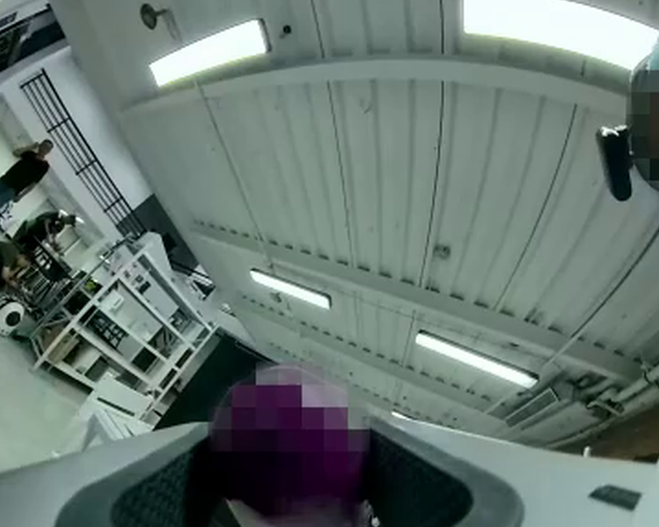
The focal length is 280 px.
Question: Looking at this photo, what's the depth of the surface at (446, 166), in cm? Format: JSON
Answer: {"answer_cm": 180.1}

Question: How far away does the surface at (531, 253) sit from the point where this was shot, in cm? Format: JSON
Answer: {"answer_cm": 188.2}

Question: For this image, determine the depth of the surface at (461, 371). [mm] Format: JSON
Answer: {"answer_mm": 3395}

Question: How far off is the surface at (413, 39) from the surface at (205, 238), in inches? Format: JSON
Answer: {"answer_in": 138.5}

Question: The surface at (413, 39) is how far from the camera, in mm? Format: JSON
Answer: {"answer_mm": 1327}

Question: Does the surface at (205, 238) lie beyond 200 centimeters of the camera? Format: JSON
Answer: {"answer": true}

